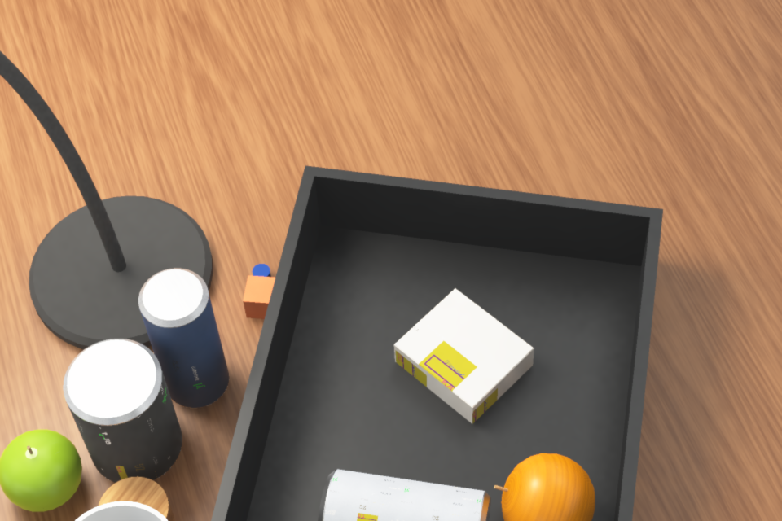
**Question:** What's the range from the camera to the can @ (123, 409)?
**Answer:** It's 1.12 metres away.

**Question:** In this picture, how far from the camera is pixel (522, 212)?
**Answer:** Roughly 1.27 metres.

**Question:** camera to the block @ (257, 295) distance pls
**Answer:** That's 1.27 metres.

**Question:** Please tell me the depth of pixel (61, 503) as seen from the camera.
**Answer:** Pixel (61, 503) sits about 1.18 metres away.

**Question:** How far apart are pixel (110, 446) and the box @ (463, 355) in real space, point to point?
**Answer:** That's roughly 0.29 metres.

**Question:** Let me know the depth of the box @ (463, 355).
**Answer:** Estimated at 1.23 metres.

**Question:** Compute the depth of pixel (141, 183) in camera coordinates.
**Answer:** 1.38 metres from the camera.

